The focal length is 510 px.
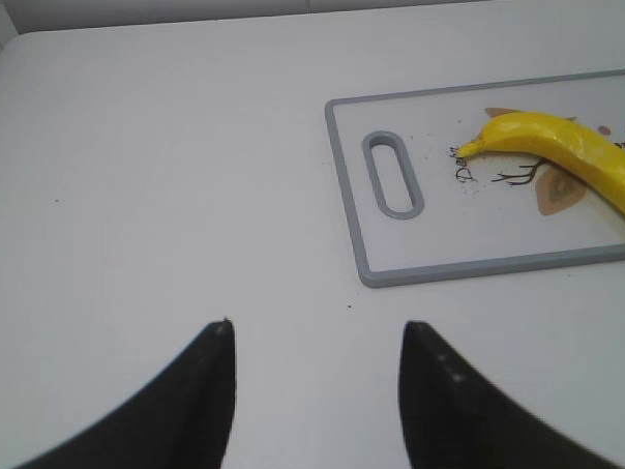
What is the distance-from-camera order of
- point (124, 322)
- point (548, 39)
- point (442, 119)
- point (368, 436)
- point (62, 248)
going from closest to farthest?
1. point (368, 436)
2. point (124, 322)
3. point (62, 248)
4. point (442, 119)
5. point (548, 39)

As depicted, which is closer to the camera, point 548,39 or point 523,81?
point 523,81

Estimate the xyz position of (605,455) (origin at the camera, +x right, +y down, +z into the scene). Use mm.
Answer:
(177, 133, 314)

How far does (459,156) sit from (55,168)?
37.9cm

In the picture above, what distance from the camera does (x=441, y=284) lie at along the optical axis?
392 millimetres

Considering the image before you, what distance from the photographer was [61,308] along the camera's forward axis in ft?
1.28

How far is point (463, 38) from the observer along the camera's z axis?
23.52 inches

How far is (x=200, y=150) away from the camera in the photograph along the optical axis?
1.624ft

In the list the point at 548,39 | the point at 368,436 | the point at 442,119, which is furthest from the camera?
the point at 548,39

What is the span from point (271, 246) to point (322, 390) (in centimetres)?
12.7

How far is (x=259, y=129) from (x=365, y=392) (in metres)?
0.28

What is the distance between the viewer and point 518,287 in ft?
1.27

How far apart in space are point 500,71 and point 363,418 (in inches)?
16.05

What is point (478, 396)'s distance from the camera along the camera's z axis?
0.280 ft

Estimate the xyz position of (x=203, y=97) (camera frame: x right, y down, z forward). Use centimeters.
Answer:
(-11.8, -14.8, 54.7)

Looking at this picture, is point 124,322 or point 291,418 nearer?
point 291,418

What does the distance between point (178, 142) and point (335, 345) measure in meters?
0.27

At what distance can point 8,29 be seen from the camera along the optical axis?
65.1 cm

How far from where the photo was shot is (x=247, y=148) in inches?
19.43

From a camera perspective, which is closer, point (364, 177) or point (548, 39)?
point (364, 177)

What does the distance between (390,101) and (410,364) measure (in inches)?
17.67

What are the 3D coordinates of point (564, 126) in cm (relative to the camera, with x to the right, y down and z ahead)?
(21.6, -9.2, 44.0)

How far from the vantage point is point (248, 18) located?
0.66 meters
